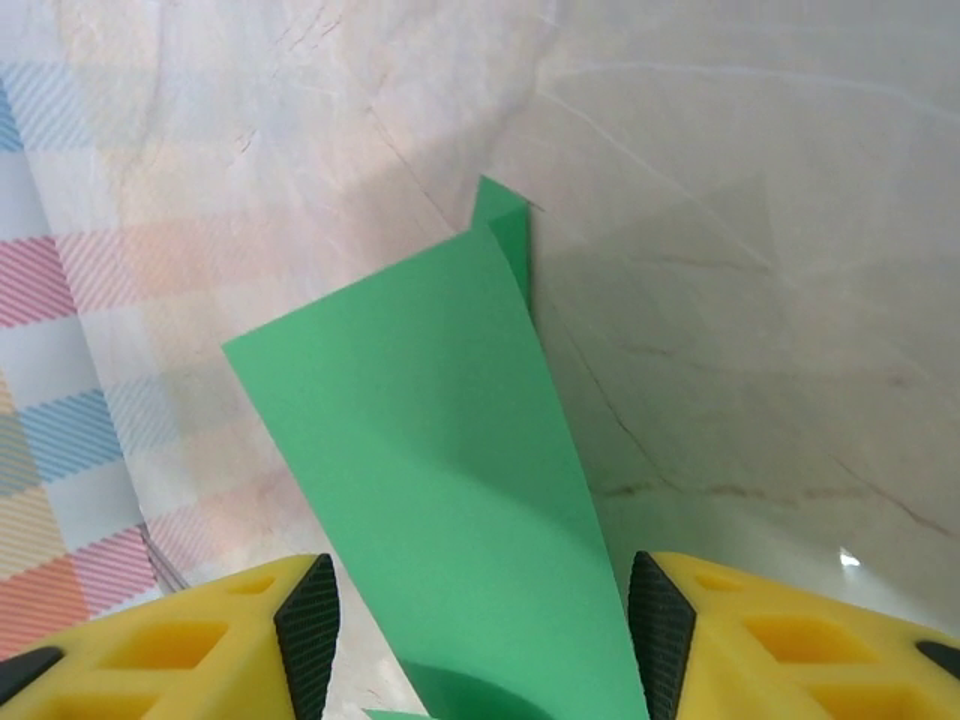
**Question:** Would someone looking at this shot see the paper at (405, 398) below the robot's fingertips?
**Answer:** nope

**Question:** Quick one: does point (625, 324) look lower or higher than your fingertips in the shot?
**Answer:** higher

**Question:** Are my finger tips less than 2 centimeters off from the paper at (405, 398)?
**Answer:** nope

